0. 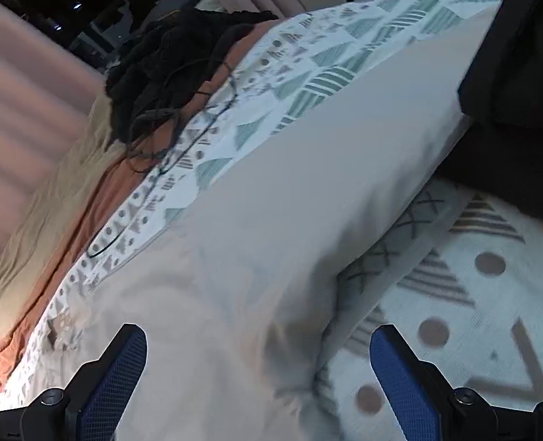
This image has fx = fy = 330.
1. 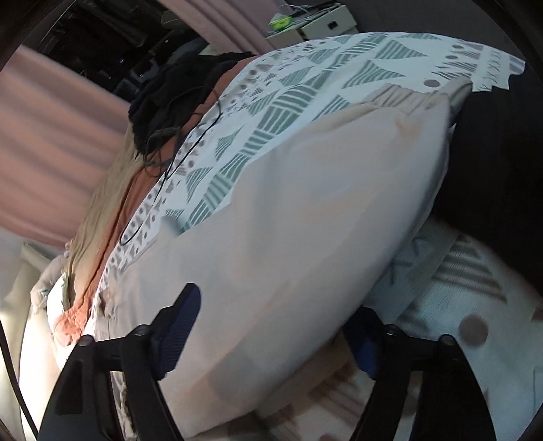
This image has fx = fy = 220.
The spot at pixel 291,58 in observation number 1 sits 34.3 cm from the camera.
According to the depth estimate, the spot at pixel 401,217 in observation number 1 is 8.9 cm from the camera.
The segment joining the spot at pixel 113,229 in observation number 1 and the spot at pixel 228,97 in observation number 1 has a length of 57.9 cm.
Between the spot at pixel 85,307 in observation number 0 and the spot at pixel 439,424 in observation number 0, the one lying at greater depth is the spot at pixel 85,307 in observation number 0.
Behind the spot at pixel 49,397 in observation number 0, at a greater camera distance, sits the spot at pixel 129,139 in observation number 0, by 67.5 cm.
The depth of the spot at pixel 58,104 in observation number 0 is 119.6 cm.
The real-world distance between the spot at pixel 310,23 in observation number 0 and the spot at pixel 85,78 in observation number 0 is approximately 110.0 cm.
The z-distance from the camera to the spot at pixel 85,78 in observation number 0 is 119.8 cm.
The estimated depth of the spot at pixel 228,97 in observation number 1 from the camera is 44.4 cm.
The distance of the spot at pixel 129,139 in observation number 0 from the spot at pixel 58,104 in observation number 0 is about 79.1 cm.
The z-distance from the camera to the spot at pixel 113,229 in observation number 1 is 63.8 cm.
